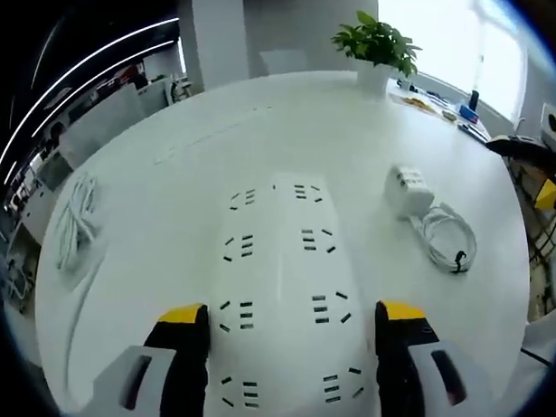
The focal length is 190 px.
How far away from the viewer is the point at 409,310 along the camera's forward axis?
0.07 meters

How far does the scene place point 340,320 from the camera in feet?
0.28

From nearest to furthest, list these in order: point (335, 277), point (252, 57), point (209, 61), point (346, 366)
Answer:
point (346, 366), point (335, 277), point (209, 61), point (252, 57)

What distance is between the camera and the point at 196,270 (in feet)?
0.47

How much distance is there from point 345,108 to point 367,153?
0.22 m

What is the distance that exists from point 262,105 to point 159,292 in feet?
1.48

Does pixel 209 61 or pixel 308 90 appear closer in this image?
pixel 308 90

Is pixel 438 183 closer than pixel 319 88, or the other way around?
pixel 438 183

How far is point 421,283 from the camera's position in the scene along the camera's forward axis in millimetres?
113

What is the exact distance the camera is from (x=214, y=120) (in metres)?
0.38

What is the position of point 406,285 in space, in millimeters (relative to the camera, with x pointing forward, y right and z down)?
(115, 100, 59)

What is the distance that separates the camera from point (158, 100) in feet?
3.91

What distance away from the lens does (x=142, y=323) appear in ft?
0.35

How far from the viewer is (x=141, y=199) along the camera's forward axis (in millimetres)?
216

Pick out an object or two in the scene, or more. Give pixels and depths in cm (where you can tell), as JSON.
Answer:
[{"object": "white charger", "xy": [408, 190], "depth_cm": 14.1}, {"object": "potted plant", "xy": [378, 41]}, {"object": "white power strip", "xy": [278, 289], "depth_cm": 9.7}]

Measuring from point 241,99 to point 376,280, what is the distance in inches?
22.27

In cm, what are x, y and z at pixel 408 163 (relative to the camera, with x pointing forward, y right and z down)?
(22.6, 18.8, -6.8)

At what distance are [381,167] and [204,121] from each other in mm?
383
